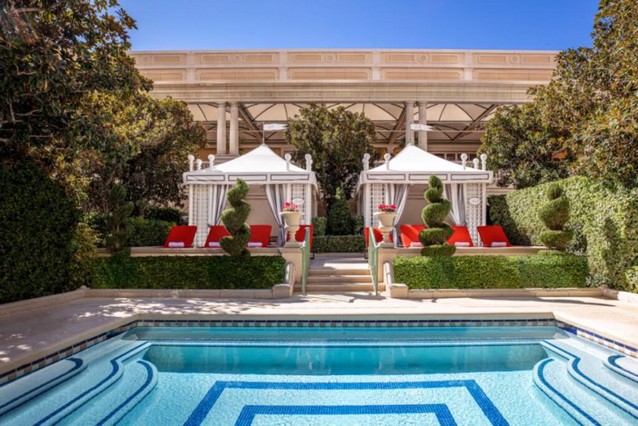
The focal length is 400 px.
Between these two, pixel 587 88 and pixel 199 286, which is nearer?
pixel 199 286

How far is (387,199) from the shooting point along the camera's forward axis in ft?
41.8

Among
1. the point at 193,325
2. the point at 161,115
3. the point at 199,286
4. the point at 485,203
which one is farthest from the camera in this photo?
the point at 161,115

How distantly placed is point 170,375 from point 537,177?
1419 centimetres

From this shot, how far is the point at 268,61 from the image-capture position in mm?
24969

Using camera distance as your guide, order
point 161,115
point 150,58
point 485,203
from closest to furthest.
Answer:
point 485,203 → point 161,115 → point 150,58

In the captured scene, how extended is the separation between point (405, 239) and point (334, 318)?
5835 mm

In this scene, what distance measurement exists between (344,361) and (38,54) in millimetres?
5781

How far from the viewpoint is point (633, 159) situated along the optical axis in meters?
6.87

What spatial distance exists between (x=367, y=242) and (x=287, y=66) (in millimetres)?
16875

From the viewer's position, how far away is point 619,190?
24.3 feet

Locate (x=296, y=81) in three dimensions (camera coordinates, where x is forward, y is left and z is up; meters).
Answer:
(20.58, 1.19, 6.81)

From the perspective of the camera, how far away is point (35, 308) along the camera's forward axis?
259 inches

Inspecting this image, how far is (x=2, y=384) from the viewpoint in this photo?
3.63 meters

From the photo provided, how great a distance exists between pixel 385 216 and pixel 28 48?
6.73 m

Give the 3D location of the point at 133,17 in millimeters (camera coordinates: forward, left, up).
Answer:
(6996, 3266, 3435)

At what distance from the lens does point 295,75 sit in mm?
24969

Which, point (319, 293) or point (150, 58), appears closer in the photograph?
point (319, 293)

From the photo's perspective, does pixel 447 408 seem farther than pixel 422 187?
No

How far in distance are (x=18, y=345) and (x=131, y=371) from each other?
3.96ft

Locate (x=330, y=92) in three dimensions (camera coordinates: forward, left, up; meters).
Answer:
(20.39, -0.60, 6.20)

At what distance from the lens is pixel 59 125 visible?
6555 millimetres

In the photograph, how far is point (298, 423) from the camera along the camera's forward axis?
333cm
